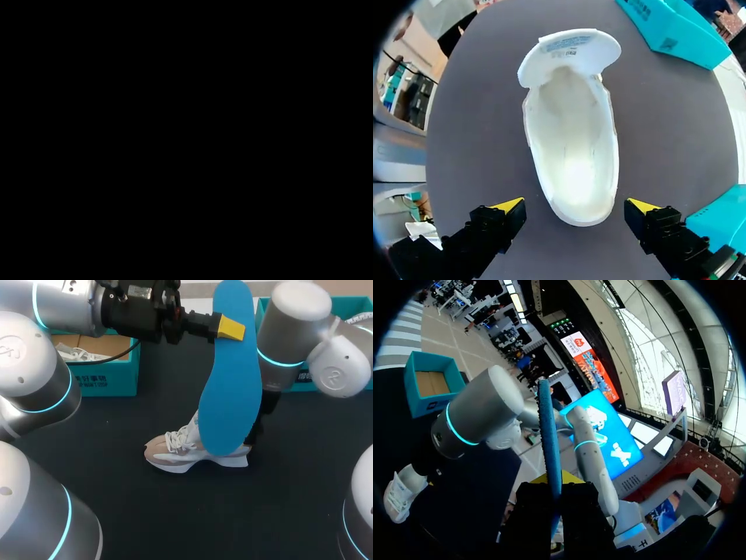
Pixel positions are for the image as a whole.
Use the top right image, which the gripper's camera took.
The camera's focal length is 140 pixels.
Range to the tongue at [571, 46]? Answer in a sentence. -> The photo places the tongue at [571, 46] at a depth of 8.5 cm.
Say how much deeper the spot at [517, 61] sits than the spot at [641, 250]. Answer in a sentence. -> From the camera, the spot at [517, 61] is more distant than the spot at [641, 250] by 10.1 cm.
how far behind the spot at [556, 192], depth-wise, is the spot at [519, 126]? Answer in a sentence. -> Subtracting the depth of the spot at [556, 192] from that of the spot at [519, 126] gives 11.5 cm.
Quick one: depth of the spot at [683, 139]? Answer in a sentence. -> Measured from the camera, the spot at [683, 139] is 20.0 cm away.
How much distance lies between the tongue at [571, 46] and the spot at [490, 177], point to point? Answer in a sentence. -> The 3D distance between the tongue at [571, 46] and the spot at [490, 177] comes to 23.6 cm.
depth of the spot at [490, 177]
Answer in a sentence. -> From the viewpoint of this photo, the spot at [490, 177] is 22.7 cm away.
Give me the range from the camera to the spot at [506, 138]. Answer in a sentence. -> Along the camera's viewing axis, the spot at [506, 138] is 23.6 cm out.
